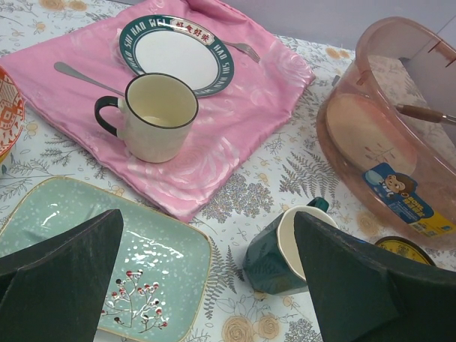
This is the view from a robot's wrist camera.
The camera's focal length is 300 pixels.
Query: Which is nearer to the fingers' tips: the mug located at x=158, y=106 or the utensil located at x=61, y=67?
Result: mug
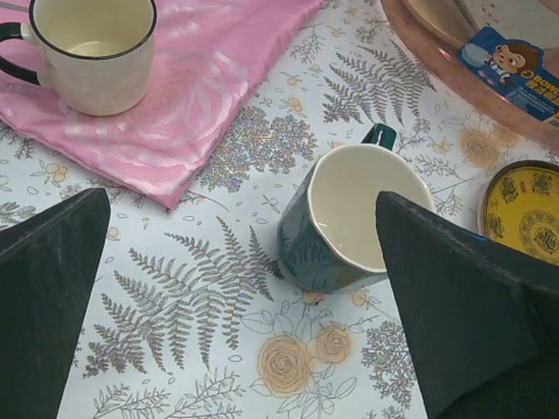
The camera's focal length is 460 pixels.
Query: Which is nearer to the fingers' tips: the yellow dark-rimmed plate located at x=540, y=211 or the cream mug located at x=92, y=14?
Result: cream mug
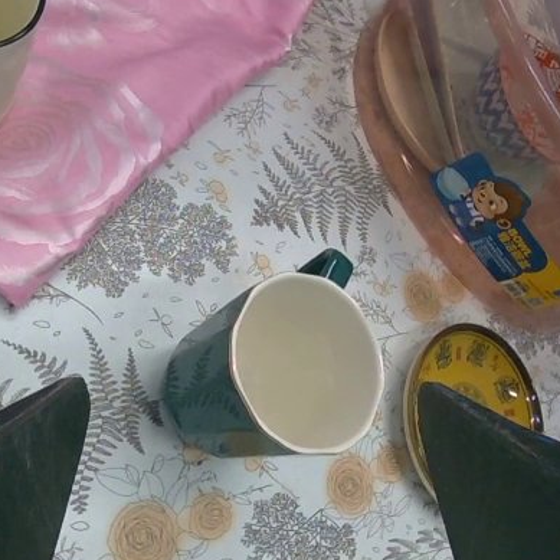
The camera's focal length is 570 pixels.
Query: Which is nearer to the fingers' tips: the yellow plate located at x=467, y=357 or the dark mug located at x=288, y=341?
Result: dark mug
